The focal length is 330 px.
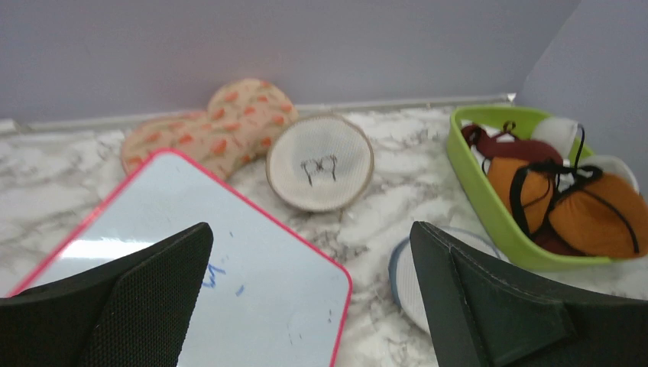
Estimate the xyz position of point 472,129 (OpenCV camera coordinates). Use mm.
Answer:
(288, -115, 653)

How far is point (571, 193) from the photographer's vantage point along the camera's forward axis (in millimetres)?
535

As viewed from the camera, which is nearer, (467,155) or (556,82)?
(467,155)

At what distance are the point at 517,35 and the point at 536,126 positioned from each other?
220mm

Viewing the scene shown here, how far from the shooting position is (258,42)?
0.589 metres

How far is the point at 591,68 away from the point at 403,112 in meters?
0.423

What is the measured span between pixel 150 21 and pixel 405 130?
51.2 cm

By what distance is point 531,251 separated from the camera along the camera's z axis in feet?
1.569

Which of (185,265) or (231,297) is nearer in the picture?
(185,265)

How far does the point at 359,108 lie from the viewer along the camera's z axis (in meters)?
0.752

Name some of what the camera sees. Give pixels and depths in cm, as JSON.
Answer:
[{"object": "green tray", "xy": [474, 175], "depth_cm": 57.1}, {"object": "bra", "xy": [596, 214], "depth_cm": 50.7}]

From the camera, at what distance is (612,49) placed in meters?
0.685

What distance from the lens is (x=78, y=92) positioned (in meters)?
0.561

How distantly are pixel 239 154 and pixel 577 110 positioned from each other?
2.532 ft

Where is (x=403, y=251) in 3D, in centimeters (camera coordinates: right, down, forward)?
(11.4, 9.6, 49.8)

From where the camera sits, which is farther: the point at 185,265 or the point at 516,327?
the point at 185,265

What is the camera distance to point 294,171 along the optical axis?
19.88 inches

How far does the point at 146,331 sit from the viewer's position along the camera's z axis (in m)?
0.093
